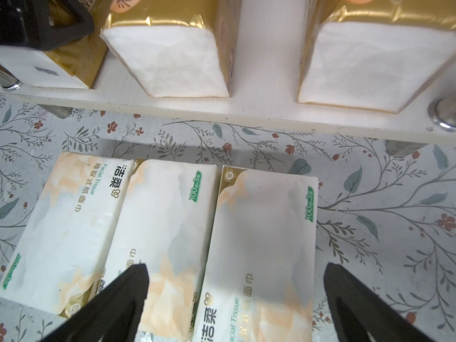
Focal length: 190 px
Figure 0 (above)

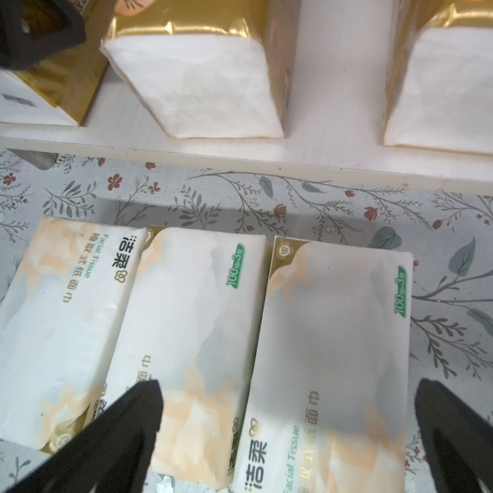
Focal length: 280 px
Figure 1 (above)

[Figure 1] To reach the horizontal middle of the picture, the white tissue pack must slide left.
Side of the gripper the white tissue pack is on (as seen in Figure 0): left
